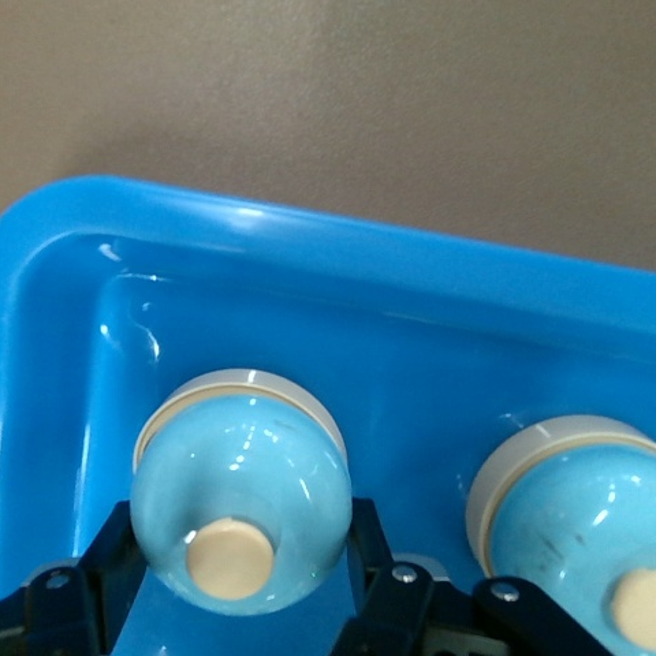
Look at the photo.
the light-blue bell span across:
0.056 m.
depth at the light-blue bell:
0.122 m.
